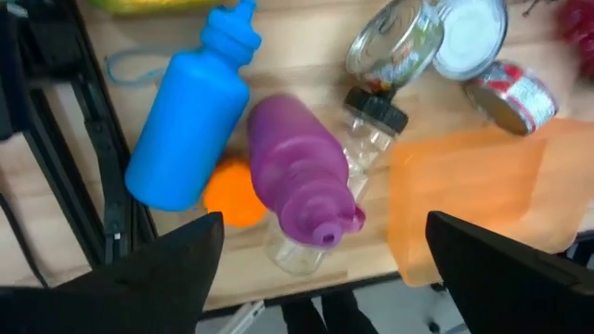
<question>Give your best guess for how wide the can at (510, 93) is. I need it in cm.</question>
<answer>It measures about 7.8 cm.</answer>
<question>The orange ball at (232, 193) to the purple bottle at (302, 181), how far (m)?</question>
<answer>Looks like 0.146 m.</answer>
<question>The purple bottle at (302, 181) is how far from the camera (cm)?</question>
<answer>Around 17.4 cm.</answer>
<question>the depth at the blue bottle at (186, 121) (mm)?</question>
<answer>Roughly 250 mm from the viewpoint.</answer>
